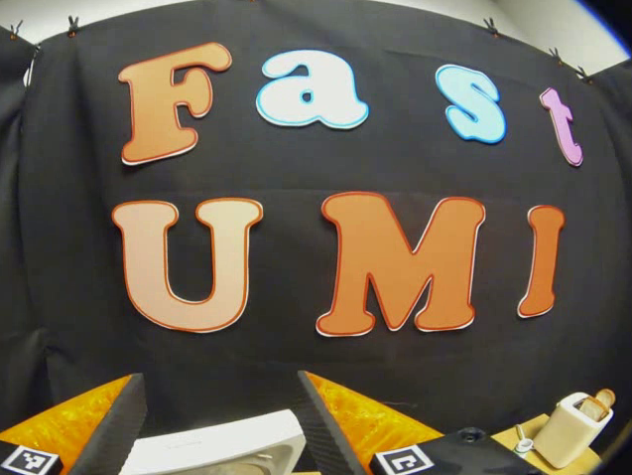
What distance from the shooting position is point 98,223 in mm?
588

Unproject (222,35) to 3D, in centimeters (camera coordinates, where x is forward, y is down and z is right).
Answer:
(59.7, -55.6, -17.5)

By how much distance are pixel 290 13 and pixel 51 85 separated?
676 millimetres

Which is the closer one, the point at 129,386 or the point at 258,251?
the point at 129,386

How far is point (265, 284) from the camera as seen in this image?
1.960 feet

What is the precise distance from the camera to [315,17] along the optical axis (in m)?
0.625

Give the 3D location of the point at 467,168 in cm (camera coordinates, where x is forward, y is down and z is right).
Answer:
(64.1, -17.0, 35.1)

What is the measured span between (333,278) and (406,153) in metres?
0.325

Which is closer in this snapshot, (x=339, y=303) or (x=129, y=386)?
(x=129, y=386)

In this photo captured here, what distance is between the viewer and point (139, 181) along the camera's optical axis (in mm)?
580

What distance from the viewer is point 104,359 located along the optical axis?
1.912 ft

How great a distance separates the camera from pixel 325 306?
60.8cm

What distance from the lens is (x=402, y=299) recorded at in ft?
2.030

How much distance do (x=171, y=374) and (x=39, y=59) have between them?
3.552ft

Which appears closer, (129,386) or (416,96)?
(129,386)

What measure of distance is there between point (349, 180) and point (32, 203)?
0.736 meters

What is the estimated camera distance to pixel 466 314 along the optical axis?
0.637 meters

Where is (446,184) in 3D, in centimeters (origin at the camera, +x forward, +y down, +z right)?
(63.4, -12.6, 28.8)

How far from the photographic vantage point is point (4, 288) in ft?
1.446

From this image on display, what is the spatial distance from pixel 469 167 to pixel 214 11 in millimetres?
744

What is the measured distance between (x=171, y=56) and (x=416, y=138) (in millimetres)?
591
